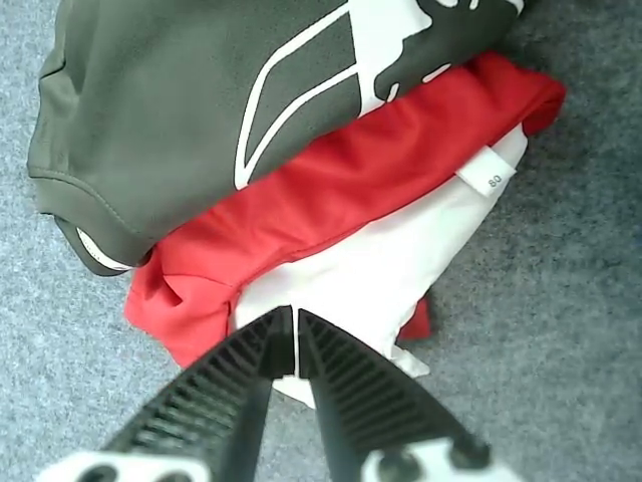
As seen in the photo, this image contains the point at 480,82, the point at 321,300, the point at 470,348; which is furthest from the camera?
the point at 470,348

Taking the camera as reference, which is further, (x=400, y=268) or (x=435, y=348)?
(x=435, y=348)

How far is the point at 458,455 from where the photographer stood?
0.235 feet

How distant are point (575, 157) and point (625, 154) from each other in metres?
0.021

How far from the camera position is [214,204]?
6.91 inches

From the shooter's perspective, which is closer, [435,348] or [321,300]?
[321,300]

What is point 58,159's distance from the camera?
20.7 cm

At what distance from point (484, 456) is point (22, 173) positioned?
0.302 metres

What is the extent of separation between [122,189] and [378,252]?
10.6 cm

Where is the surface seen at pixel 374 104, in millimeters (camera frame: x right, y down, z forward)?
(20, -48, 160)

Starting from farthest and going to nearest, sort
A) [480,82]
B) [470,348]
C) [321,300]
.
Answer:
[470,348] → [321,300] → [480,82]

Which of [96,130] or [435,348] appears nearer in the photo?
[96,130]

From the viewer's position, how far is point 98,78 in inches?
6.88

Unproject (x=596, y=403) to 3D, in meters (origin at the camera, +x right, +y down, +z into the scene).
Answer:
(0.134, 0.078, 0.218)

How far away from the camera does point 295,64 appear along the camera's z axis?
0.159 metres

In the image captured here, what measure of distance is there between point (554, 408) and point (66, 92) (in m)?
0.281

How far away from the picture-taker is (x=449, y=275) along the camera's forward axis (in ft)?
0.745

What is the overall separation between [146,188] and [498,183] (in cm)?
13.3

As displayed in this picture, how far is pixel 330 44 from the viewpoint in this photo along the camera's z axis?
0.158m

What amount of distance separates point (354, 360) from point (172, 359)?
0.648 feet

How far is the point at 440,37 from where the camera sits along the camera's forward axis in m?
0.157

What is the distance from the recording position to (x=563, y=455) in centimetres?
22.4

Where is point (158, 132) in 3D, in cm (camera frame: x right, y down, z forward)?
(-6.1, -4.2, 17.3)
